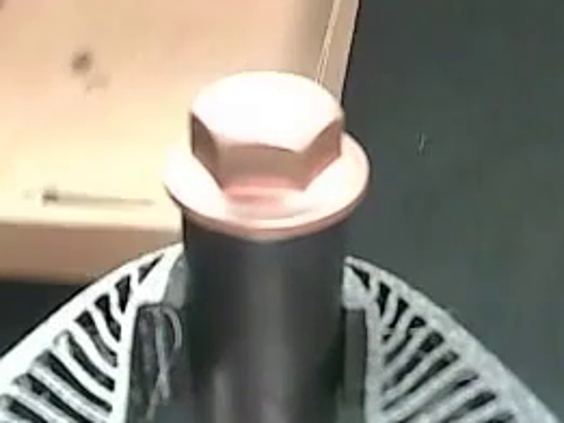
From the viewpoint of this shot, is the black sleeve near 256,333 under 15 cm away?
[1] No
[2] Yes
2
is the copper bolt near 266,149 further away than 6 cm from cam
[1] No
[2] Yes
2
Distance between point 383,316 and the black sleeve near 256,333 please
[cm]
1.5 cm
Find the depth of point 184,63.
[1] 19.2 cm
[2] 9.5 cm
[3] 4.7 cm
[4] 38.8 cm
4
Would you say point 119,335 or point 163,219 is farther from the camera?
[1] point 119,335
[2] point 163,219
2
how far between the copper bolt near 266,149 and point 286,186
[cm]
0.5 cm
